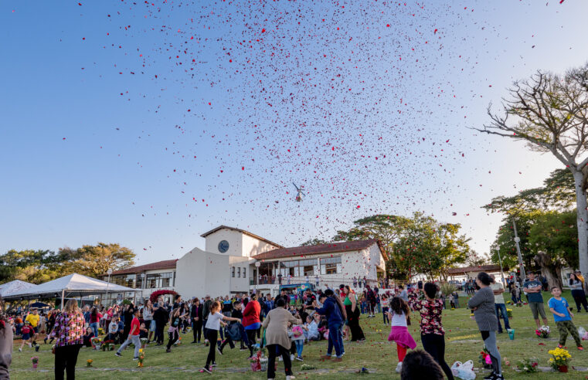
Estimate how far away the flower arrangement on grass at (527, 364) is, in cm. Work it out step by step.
Opposite edges: (516, 365), (538, 365)
True size ≈ 37.0 cm
Size in the image = 538 - 516 = 22 px
Focal length ≈ 350 px
Depth = focal length · true size / size in the image = 350 · 37.0 / 22 = 588.6 cm
